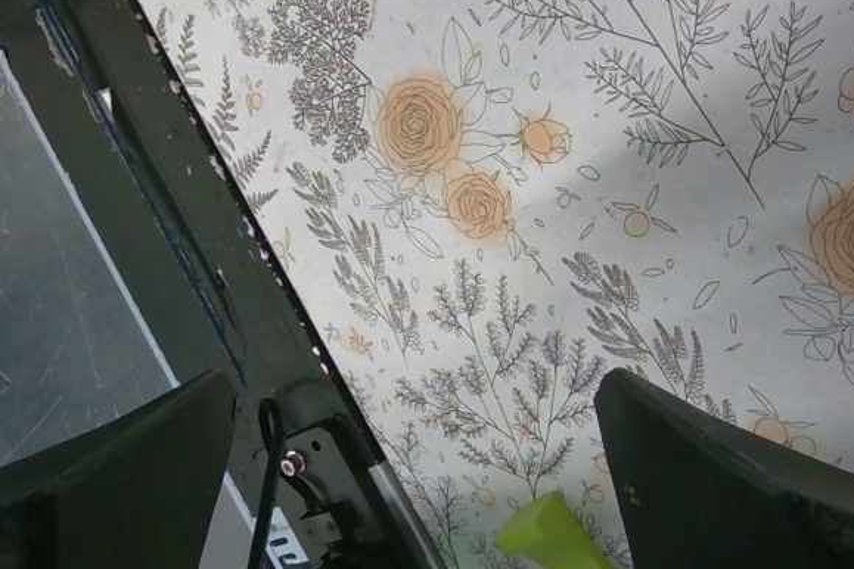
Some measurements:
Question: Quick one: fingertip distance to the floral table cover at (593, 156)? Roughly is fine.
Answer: 13 cm

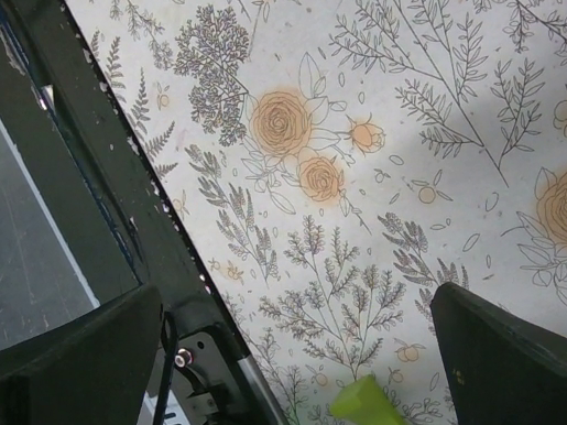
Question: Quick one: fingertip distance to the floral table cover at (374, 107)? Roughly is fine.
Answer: 15 cm

